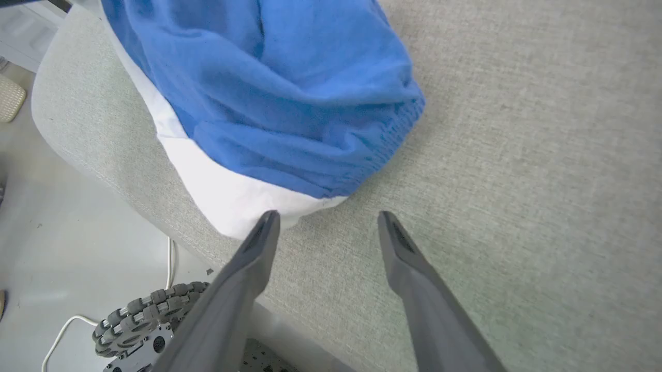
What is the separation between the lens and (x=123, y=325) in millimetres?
370

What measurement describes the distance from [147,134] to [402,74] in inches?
8.79

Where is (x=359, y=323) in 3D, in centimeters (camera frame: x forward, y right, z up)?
(14.6, 1.7, -8.0)

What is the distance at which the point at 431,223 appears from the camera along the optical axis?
0.131 m

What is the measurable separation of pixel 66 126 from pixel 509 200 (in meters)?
0.434

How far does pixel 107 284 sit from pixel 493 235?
2.912ft

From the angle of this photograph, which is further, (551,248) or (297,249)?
(297,249)

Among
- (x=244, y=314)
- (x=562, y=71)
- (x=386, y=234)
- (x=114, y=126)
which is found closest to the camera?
(x=244, y=314)

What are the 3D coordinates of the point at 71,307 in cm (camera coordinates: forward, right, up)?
(68.1, -72.7, -35.0)

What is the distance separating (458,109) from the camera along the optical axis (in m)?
0.131

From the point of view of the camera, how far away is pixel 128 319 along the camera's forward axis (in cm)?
37.3

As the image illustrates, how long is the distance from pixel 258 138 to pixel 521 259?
132mm

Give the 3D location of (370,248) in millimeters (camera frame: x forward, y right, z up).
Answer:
(143, 23, -36)

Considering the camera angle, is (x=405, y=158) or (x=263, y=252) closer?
(x=263, y=252)

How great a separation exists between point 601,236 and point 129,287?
33.15 inches

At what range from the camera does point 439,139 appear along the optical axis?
0.436ft

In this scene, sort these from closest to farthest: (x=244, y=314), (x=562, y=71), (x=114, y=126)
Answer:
(x=244, y=314), (x=562, y=71), (x=114, y=126)

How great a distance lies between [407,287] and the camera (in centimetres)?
7.9

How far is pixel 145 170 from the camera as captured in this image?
226 mm

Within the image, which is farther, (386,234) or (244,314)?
(386,234)

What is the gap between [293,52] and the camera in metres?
0.107

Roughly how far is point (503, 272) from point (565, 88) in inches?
3.64

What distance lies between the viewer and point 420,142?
0.136 meters
